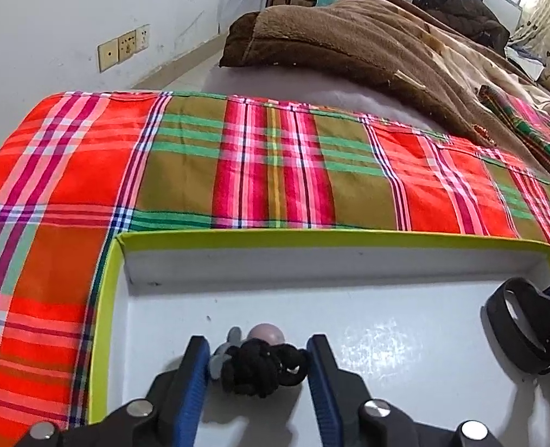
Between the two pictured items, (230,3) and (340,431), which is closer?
(340,431)

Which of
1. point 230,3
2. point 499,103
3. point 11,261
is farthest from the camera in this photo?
point 230,3

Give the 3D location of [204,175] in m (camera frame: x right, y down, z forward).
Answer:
(-0.039, -0.028, 0.185)

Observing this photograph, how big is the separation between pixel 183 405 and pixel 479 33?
2.380m

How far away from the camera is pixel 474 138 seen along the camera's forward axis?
0.354m

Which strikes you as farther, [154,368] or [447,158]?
[447,158]

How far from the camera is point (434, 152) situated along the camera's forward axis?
258 mm

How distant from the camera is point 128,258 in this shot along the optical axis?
0.410 ft

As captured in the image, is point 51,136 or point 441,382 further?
point 51,136

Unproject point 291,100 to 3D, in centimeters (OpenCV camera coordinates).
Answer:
(1.8, -13.2, 33.9)

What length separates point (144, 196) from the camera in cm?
16.8

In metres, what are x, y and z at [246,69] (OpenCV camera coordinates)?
(-0.030, -0.177, 0.352)

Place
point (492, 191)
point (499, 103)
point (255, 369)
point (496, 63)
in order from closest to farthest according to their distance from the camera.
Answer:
point (255, 369)
point (492, 191)
point (499, 103)
point (496, 63)

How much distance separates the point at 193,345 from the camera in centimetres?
10.5

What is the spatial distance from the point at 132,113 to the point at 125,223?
0.332 feet

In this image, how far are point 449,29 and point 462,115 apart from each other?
130.2cm

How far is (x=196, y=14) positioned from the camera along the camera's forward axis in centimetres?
118.4

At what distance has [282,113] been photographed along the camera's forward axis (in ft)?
0.800

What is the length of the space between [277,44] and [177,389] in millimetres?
363

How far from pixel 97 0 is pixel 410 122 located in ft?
2.857

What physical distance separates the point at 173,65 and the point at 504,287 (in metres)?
1.347

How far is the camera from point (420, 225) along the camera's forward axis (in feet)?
0.638

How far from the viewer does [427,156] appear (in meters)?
0.249
